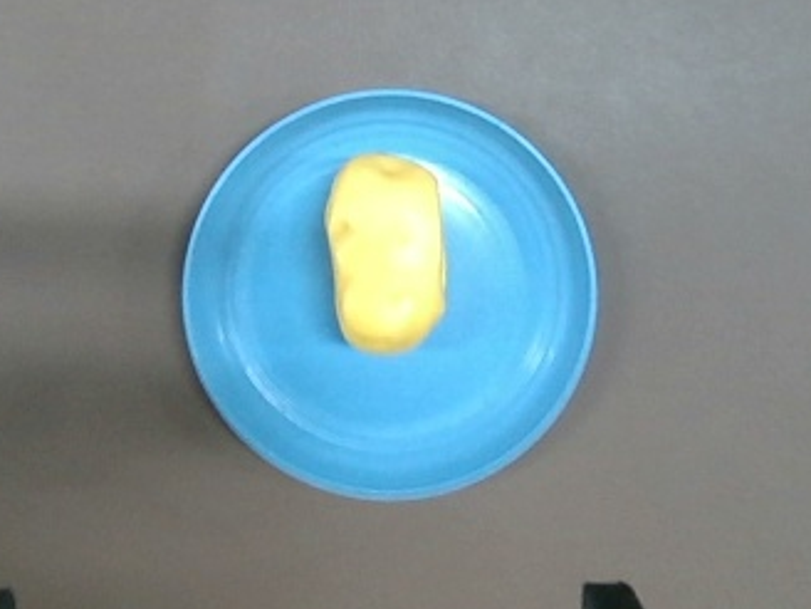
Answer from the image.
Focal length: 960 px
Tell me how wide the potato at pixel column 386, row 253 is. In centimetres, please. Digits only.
5.1

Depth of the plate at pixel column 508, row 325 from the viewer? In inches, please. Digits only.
18.4

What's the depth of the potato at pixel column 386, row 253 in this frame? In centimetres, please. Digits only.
42.3

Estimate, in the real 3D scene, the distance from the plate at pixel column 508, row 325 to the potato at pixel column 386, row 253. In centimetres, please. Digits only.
8.2

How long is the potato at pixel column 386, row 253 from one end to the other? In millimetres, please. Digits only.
91

